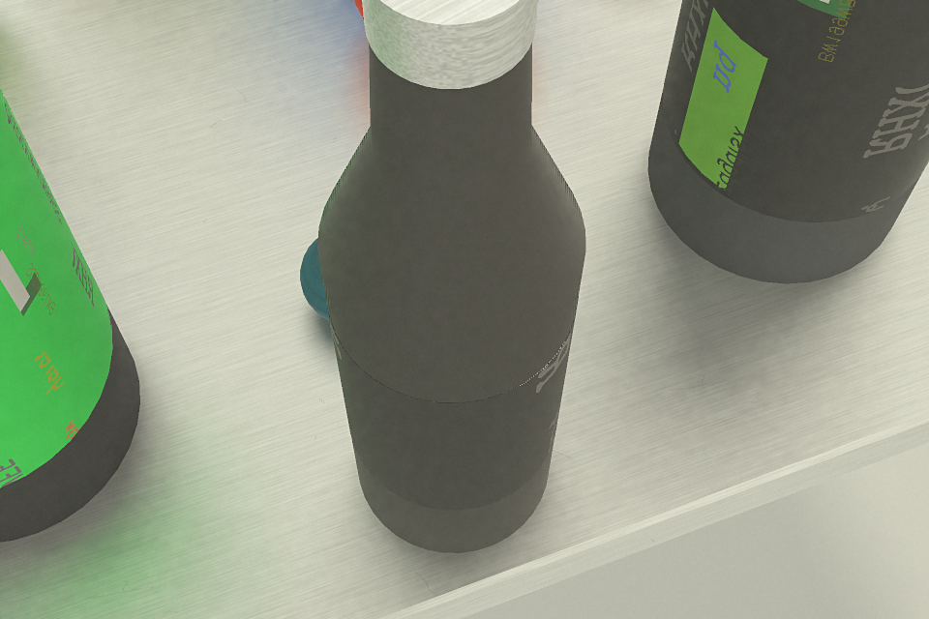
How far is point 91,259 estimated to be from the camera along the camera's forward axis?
461 millimetres

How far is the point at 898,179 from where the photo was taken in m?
0.41

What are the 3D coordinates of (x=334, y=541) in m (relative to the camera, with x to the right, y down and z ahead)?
(-0.040, 0.070, 0.417)

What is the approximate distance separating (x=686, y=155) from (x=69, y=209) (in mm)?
210

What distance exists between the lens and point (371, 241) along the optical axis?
27.9 cm

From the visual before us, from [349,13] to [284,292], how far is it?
0.390 ft

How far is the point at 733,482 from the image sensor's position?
0.43 m

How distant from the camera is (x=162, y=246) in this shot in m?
0.46

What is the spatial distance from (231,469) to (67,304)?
0.09 m

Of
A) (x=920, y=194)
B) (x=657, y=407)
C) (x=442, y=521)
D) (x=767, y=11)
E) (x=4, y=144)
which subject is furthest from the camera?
(x=920, y=194)

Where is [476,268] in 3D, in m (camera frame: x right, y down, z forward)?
(0.002, -0.008, 0.275)

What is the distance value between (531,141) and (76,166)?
0.843 ft

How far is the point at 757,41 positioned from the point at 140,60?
23.9 cm

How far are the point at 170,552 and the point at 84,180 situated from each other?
0.14 m

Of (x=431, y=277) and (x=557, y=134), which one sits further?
(x=557, y=134)

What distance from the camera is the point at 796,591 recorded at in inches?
47.18

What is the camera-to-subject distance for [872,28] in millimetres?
340

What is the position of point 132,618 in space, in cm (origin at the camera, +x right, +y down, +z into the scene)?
(-9.8, 9.1, 40.6)

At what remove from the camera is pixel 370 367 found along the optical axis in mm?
311

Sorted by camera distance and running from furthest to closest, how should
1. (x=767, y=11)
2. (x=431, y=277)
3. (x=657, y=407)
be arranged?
(x=657, y=407), (x=767, y=11), (x=431, y=277)

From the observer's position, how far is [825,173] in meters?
0.40

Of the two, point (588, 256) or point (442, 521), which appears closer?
point (442, 521)

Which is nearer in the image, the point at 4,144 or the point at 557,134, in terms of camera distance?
the point at 4,144
